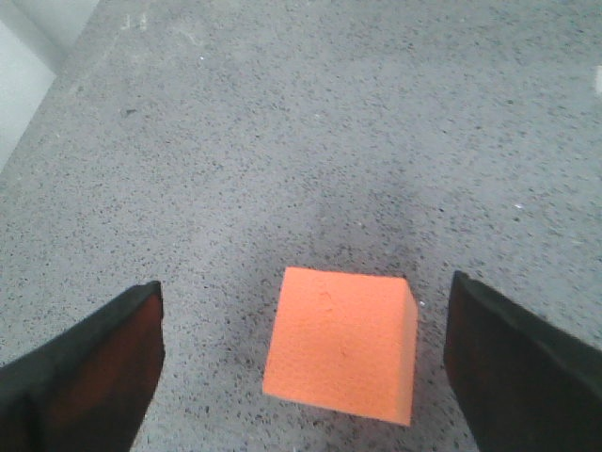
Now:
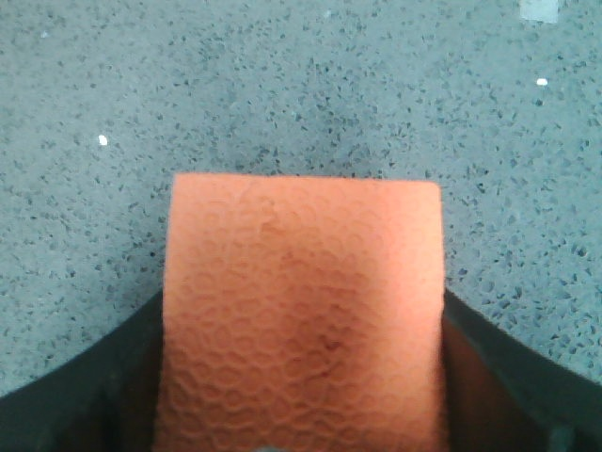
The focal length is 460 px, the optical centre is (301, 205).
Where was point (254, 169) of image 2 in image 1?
[336, 259]
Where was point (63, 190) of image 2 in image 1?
[223, 271]
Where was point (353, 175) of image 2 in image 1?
[397, 264]
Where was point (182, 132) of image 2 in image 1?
[292, 235]
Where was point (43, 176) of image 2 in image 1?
[211, 262]
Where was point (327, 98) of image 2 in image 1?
[381, 215]
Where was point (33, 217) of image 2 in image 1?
[205, 287]
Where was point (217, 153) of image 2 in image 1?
[314, 249]
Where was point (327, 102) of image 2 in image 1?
[381, 217]
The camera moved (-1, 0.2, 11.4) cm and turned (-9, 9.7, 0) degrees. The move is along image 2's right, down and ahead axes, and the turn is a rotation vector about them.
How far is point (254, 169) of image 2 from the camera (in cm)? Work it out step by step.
In image 1: (336, 259)
Lens distortion: small
Without the rotation = (336, 259) rotated by (9, -9.7, 0) degrees = (258, 186)
Shift in y = 186 - 169 = 17 px
Pixels from centre = 186 - 205 = -19 px
Depth = (focal length × move down - pixels from centre × move ahead) / shift = (460 × 0.2 - (-19) × 11.4) / 17 = (92 - (-216.6)) / 17 = 308.6 / 17 = 18.2 cm
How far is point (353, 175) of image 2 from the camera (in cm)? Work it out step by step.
In image 1: (397, 264)
Lens distortion: small
Without the rotation = (397, 264) rotated by (9, -9.7, 0) degrees = (317, 191)
Shift in x = 317 - 353 = -36 px
Pixels from centre = 317 - 301 = 16 px
Depth = (focal length × move right - pixels from centre × move ahead) / shift = (460 × (-1) - 16 × 11.4) / (-36) = (-460 - 182.4) / (-36) = -642.4 / (-36) = 17.8 cm
